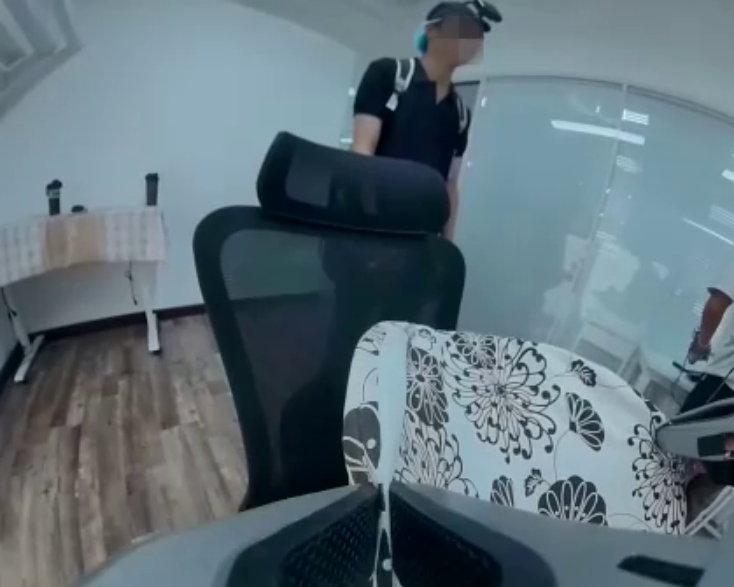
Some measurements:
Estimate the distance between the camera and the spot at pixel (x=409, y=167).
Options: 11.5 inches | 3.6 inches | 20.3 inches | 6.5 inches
20.3 inches
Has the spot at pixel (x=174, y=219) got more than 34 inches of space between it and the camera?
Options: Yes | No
Yes
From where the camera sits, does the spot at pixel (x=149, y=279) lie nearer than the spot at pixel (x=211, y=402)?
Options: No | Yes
No
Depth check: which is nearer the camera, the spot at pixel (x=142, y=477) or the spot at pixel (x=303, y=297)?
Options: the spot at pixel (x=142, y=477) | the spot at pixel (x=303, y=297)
the spot at pixel (x=303, y=297)
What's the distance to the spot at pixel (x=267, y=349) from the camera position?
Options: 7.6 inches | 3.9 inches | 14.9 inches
14.9 inches
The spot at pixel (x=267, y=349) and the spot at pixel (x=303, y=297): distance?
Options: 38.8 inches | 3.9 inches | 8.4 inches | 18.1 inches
3.9 inches
